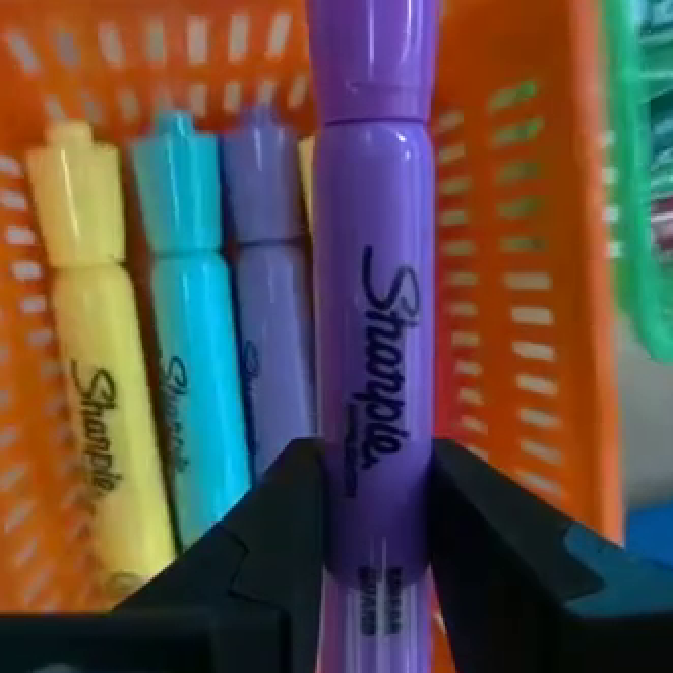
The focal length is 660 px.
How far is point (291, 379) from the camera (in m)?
0.14
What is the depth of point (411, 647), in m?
0.10
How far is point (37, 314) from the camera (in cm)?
13.4
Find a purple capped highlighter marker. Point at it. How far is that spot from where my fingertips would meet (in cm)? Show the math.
Where the fingertips would meet: pixel (385, 474), depth ≈ 10.9 cm
Purple capped highlighter marker: pixel (371, 306), depth ≈ 8.6 cm
Forward = object depth - fingertip depth = 8.6 - 10.9 = -2.3 cm
Right of the fingertips ≈ -0.4 cm
Down from the fingertips ≈ -2.6 cm
Distance = sqrt(forward^2 + right^2 + down^2) = sqrt((-2.3)^2 + (-0.4)^2 + (-2.6)^2) = 3.5 cm
